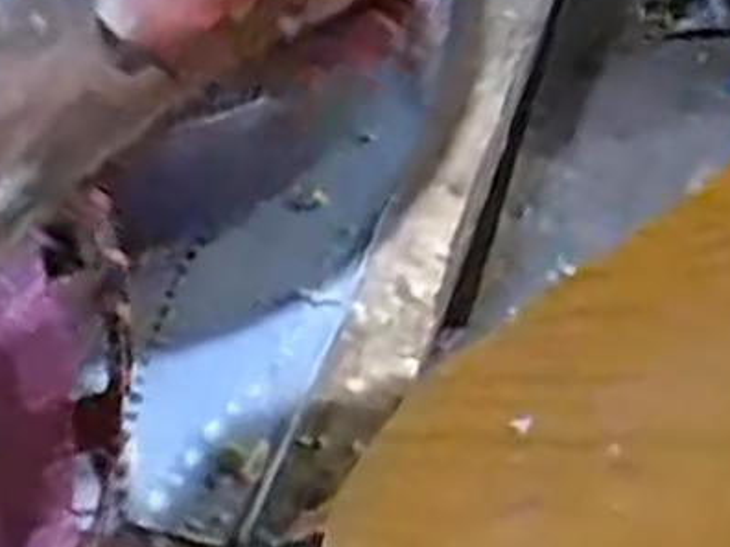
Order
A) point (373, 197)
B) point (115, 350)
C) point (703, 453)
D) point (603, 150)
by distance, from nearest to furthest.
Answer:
point (703, 453) < point (115, 350) < point (373, 197) < point (603, 150)

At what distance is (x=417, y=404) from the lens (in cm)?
39.1

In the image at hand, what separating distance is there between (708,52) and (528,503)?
140.5 cm

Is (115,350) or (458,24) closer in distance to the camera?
(115,350)

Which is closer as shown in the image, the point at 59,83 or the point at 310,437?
the point at 59,83

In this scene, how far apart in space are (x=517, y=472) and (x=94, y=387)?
16.0cm

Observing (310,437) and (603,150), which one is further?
(603,150)

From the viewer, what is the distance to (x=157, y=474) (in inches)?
25.52

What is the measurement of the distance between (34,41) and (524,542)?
0.496ft

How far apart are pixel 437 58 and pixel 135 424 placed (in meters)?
0.250

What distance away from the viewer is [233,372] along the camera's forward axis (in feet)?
2.221

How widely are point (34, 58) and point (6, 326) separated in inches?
6.60

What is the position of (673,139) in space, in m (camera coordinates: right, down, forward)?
(0.341, -0.149, 1.605)

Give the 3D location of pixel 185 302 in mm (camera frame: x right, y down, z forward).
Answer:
(-87, 14, 692)

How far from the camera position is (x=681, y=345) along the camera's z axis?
1.066 feet

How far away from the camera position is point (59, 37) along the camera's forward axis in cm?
30.3

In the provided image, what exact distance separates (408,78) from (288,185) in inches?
3.60

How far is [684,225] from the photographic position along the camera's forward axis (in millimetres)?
356

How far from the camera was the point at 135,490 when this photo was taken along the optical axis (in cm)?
64.3

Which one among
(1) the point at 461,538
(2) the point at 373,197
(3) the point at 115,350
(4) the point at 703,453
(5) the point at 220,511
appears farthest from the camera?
(2) the point at 373,197

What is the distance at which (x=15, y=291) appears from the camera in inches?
17.77

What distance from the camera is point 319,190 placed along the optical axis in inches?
27.74

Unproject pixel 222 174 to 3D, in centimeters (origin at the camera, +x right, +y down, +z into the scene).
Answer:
(-6.9, -4.8, 69.2)
